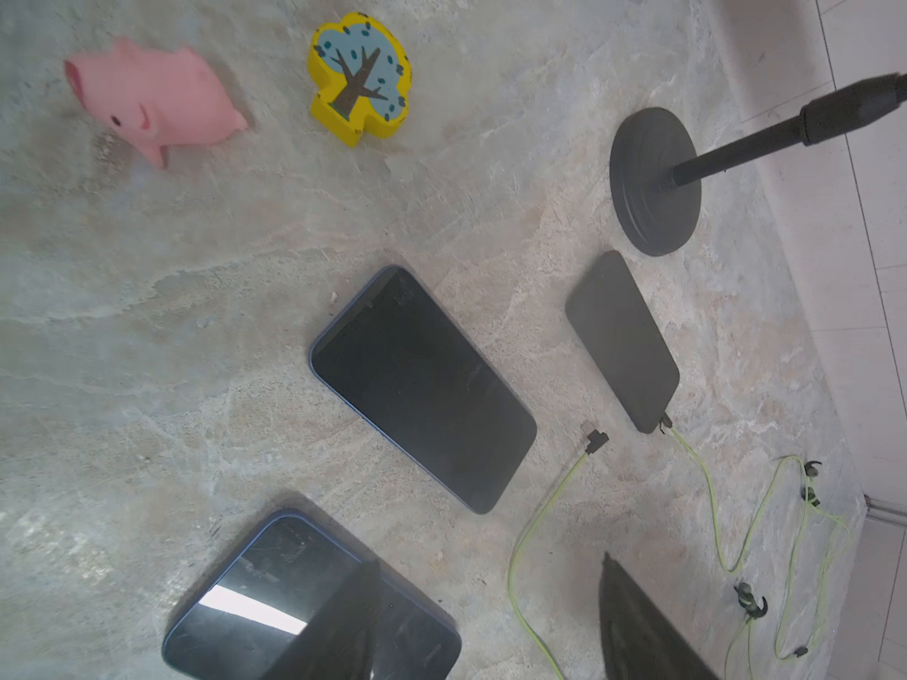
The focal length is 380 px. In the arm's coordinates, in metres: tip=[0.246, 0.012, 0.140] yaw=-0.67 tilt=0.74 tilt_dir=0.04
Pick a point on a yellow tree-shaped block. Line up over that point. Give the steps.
Yellow tree-shaped block: pixel (357, 62)
Where the gripper would land: (353, 457)
Error right in the image ≈ -0.002 m
Error up in the image ≈ 0.182 m
Image right, in the arm's axes = (cos(yaw), sin(yaw)) = (cos(-0.67), sin(-0.67)) = (0.784, -0.621)
Image up, in the arm's axes = (-sin(yaw), cos(yaw)) = (0.621, 0.784)
Move = error right · image right + error up · image up = -0.002 · (0.784, -0.621) + 0.182 · (0.621, 0.784) = (0.111, 0.144) m
Target = tip + move = (0.246, 0.012) + (0.111, 0.144) = (0.357, 0.156) m
Length of the move = √(0.111² + 0.144²) = 0.182 m
Lined up to begin with (within 0.02 m)? 0.182 ≥ 0.02, so no
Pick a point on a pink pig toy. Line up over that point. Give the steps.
Pink pig toy: pixel (153, 93)
Where the gripper would land: (353, 457)
Error right in the image ≈ -0.075 m
Error up in the image ≈ 0.138 m
Image right, in the arm's axes = (cos(yaw), sin(yaw)) = (cos(-0.67), sin(-0.67)) = (0.784, -0.621)
Image up, in the arm's axes = (-sin(yaw), cos(yaw)) = (0.621, 0.784)
Move = error right · image right + error up · image up = -0.075 · (0.784, -0.621) + 0.138 · (0.621, 0.784) = (0.027, 0.155) m
Target = tip + move = (0.246, 0.012) + (0.027, 0.155) = (0.273, 0.167) m
Length of the move = √(0.027² + 0.155²) = 0.157 m
Lined up to begin with (within 0.02 m)? 0.157 ≥ 0.02, so no
